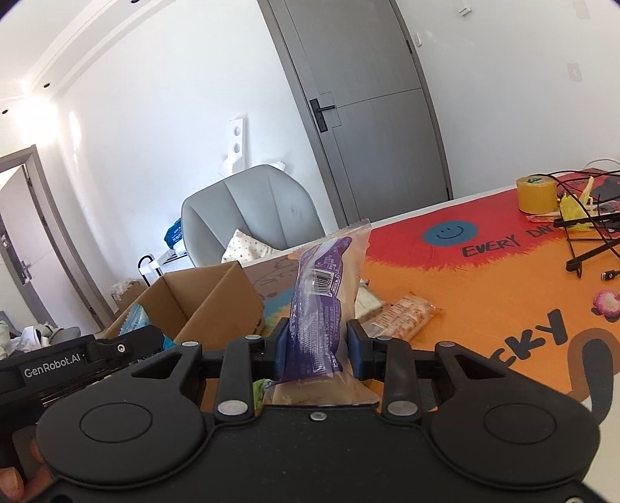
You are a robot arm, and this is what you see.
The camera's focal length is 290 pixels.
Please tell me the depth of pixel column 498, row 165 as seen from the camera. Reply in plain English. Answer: It's roughly 110.2 cm from the lens.
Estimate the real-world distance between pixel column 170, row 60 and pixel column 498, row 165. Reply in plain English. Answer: They're about 217.4 cm apart.
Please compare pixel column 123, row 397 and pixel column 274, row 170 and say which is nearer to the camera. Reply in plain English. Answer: Closer: pixel column 123, row 397
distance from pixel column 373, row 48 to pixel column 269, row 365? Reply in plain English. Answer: Approximately 200.2 cm.
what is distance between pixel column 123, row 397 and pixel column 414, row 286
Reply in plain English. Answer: approx 34.5 cm
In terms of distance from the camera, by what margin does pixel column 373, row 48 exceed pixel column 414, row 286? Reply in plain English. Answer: It's 114.5 cm farther away.
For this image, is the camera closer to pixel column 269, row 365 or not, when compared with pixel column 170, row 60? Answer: yes
